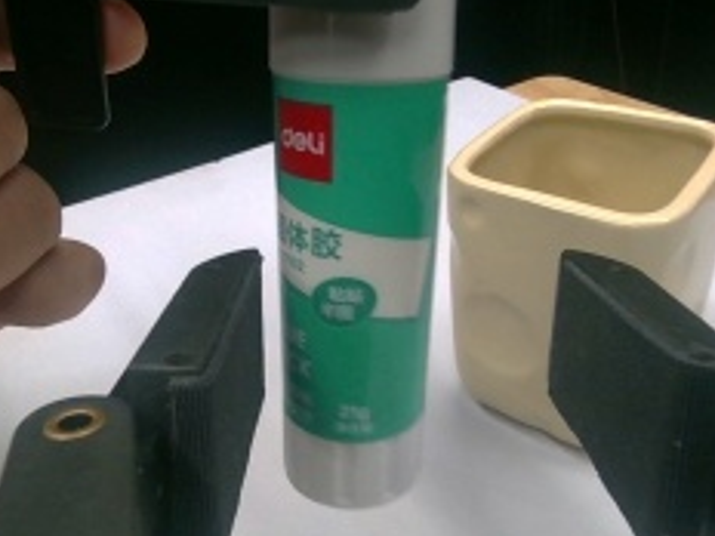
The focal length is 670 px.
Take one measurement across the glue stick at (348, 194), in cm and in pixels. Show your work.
Real size ≈ 1.8 cm
Edges: (279, 190), (436, 200)
Size in the image = √((436 - 279)² + (200 - 190)²) = 157 px
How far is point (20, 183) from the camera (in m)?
0.125
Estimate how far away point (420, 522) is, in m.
0.240
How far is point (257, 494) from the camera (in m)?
0.257
